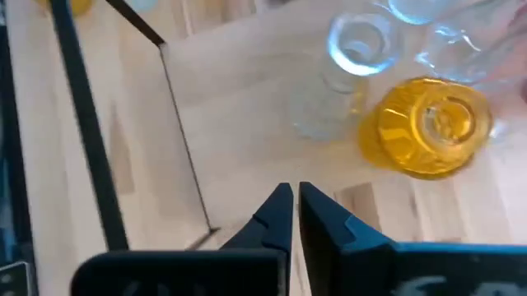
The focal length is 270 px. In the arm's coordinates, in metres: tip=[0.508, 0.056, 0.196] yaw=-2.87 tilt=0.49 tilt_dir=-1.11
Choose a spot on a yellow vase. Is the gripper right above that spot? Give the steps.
Yellow vase: pixel (425, 128)
Going straight down, the gripper lands at: (296, 185)
Gap right in the image ≈ 0.079 m
Gap up in the image ≈ 0.037 m
Image right, in the arm's axes = (cos(yaw), sin(yaw)) = (cos(-2.87), sin(-2.87)) = (-0.963, -0.268)
Image up, in the arm's axes = (-sin(yaw), cos(yaw)) = (0.268, -0.963)
Move = gap right · image right + gap up · image up = 0.079 · (-0.963, -0.268) + 0.037 · (0.268, -0.963) = (-0.066, -0.057) m
Goal = tip + move = (0.508, 0.056) + (-0.066, -0.057) = (0.442, -0.001) m
Length of the move = √((-0.066)² + (-0.057)²) = 0.087 m
Lined up (within 0.02 m)? 0.087 ≥ 0.02, so no
